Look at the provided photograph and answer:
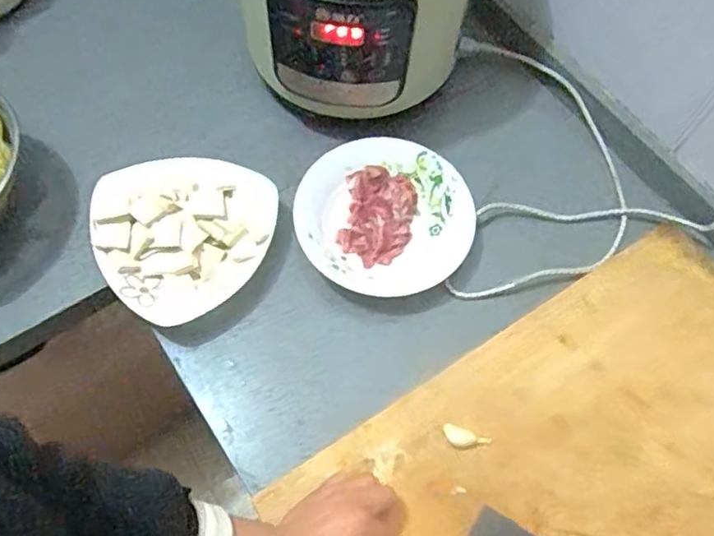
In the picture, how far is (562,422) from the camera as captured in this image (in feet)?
1.964

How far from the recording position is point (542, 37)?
782 mm

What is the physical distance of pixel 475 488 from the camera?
56.6 centimetres

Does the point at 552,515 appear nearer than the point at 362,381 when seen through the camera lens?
Yes

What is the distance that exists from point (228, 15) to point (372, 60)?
322 millimetres

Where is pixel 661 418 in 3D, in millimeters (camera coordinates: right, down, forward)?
(301, 148, 598)

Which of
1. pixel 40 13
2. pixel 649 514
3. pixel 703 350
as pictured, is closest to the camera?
pixel 649 514

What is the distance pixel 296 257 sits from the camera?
0.673 meters

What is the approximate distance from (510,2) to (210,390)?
59.9cm

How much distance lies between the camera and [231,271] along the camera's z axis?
0.645 m

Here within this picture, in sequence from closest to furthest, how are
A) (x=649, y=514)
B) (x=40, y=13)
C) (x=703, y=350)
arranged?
(x=649, y=514), (x=703, y=350), (x=40, y=13)

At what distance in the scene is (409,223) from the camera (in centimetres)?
69.7

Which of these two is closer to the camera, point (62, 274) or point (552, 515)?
point (552, 515)

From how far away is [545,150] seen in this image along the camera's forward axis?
757 millimetres

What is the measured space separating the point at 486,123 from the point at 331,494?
0.492 metres

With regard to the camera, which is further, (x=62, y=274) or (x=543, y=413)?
(x=62, y=274)

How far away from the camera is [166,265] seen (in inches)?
25.23

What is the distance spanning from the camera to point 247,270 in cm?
64.3

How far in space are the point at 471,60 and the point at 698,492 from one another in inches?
21.88

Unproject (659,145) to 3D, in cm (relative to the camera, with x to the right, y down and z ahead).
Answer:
(35.8, -14.5, 72.0)

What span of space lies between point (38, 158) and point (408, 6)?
451mm

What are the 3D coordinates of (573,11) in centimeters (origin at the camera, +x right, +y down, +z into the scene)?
(27.4, -32.5, 77.0)

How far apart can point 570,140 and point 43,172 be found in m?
0.632
